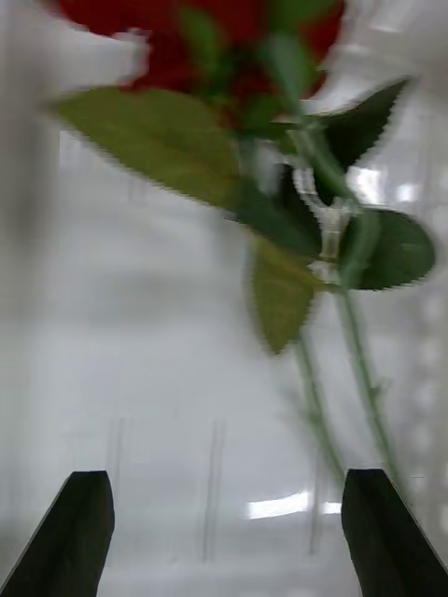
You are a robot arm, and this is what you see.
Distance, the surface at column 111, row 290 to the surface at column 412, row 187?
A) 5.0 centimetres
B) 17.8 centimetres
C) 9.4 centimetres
B
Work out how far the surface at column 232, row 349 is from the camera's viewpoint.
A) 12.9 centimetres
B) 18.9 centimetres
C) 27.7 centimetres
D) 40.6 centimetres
B
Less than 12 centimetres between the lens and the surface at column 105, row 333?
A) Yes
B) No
B
